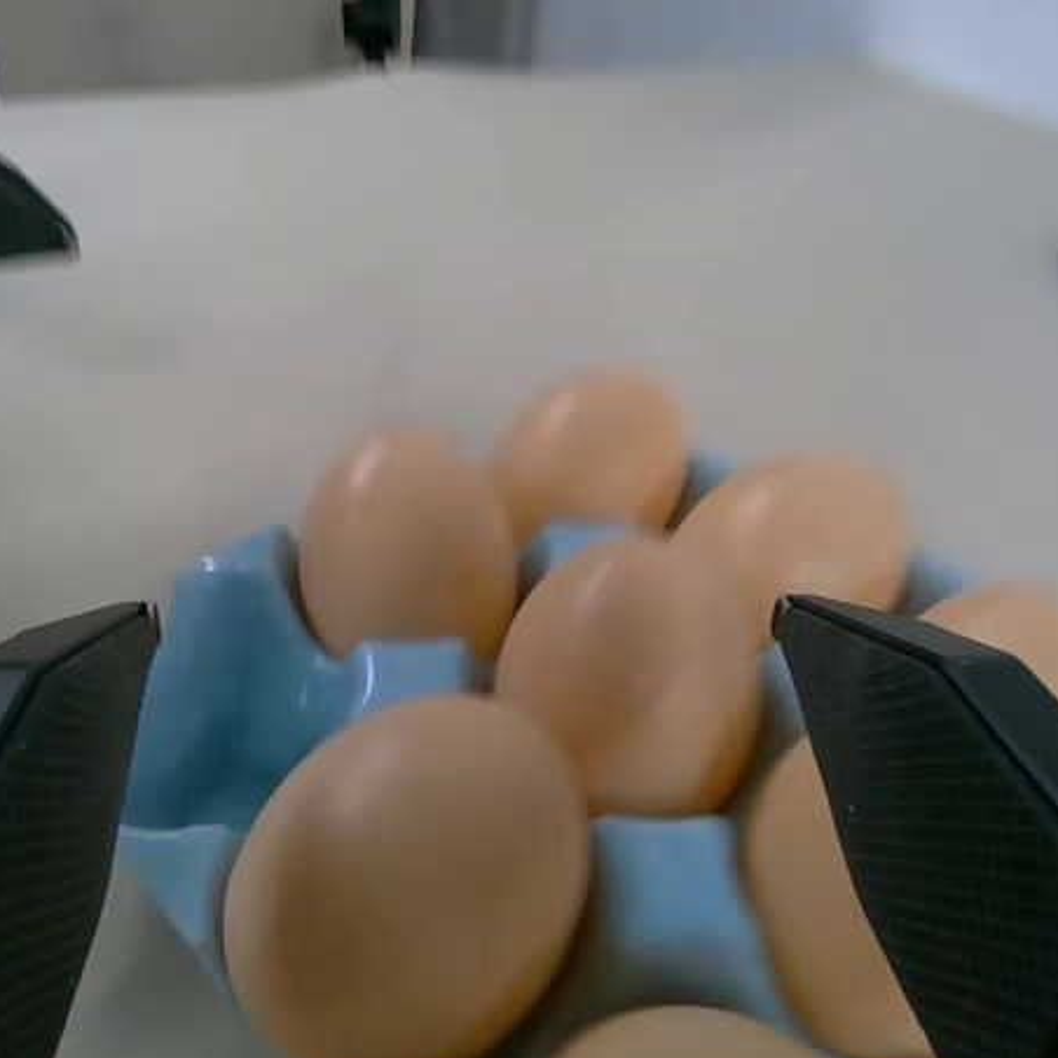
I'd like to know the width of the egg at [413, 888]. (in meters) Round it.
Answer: Maybe 0.05 m.
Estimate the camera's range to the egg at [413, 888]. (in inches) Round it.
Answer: It's 4 in away.
